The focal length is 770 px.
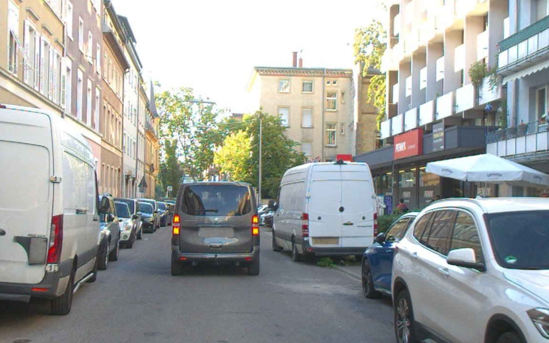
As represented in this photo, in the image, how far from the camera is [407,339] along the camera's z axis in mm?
8342

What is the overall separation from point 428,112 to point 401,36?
1274 cm

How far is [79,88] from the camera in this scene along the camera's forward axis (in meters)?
37.7

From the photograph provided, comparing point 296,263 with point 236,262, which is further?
point 296,263

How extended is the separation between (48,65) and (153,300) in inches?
776

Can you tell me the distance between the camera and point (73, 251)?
33.9 ft

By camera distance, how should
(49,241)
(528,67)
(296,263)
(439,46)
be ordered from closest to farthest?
(49,241)
(296,263)
(528,67)
(439,46)

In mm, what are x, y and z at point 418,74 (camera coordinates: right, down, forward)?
(11110, -7131, 60955)

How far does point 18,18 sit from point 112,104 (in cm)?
2511

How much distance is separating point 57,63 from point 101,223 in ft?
61.7

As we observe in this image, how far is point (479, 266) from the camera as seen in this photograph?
6.45m

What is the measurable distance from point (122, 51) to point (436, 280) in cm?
5223

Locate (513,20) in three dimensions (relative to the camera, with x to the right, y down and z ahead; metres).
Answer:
(8.29, -4.99, 27.64)

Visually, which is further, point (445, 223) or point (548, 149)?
point (548, 149)

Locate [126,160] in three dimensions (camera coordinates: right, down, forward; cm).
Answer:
(-1167, -84, 6061)

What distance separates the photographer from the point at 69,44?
33939 mm

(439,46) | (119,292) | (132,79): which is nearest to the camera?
(119,292)

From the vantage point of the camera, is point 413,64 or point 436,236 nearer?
point 436,236

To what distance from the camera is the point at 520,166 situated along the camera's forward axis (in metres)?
22.6

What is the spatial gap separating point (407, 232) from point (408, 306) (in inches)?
29.9

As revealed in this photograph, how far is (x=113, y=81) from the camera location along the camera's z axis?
50.4 m

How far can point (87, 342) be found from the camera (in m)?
8.42

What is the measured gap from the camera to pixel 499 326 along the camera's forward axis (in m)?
5.94
